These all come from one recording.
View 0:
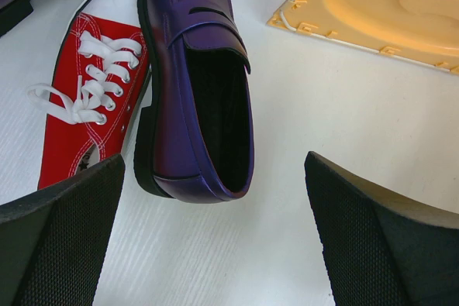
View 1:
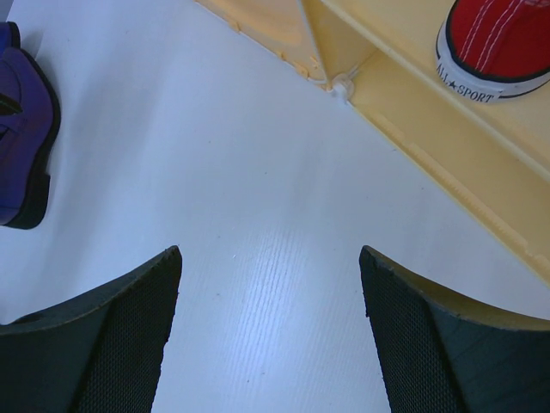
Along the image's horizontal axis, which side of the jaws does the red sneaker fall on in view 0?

left

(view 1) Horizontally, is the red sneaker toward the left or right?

right

